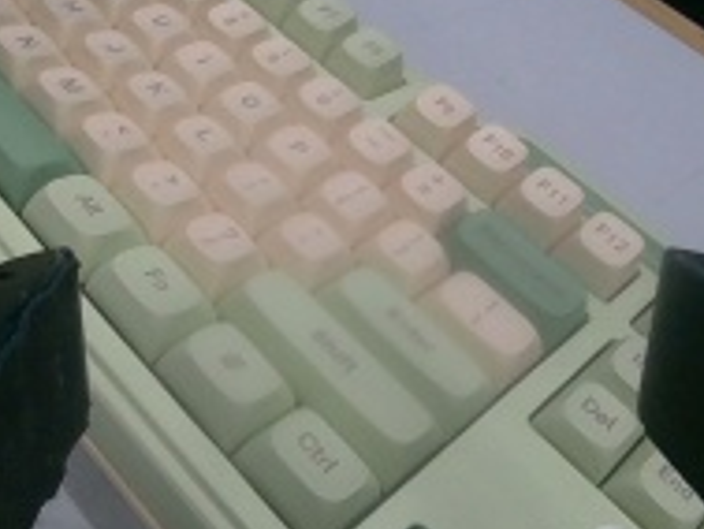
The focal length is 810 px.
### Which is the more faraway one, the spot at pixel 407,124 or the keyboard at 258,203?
I think the spot at pixel 407,124.

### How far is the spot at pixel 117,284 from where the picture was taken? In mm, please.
The camera is 156 mm from the spot at pixel 117,284.

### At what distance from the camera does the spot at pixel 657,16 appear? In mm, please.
The depth is 485 mm.

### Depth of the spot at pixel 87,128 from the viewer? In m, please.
I'd estimate 0.181 m.

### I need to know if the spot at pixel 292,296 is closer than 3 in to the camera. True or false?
false

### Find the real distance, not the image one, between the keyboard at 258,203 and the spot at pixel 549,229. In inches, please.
Looks like 3.0 in.

